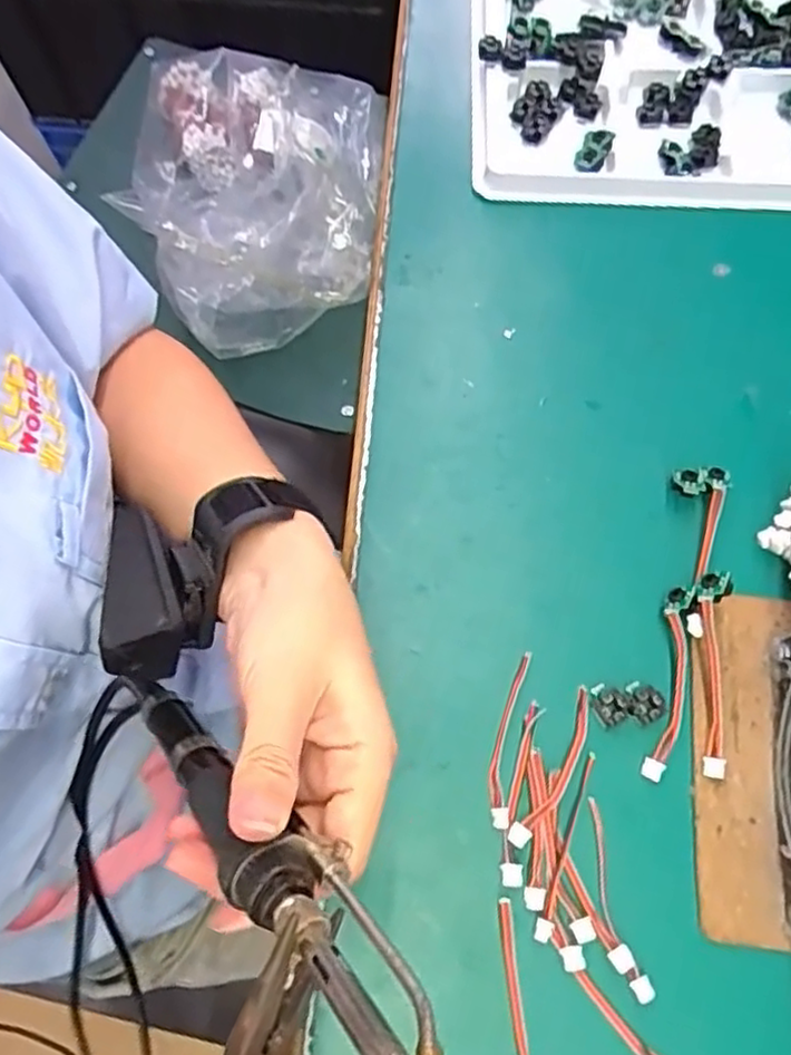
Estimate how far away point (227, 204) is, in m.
0.65
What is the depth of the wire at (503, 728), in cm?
32.5
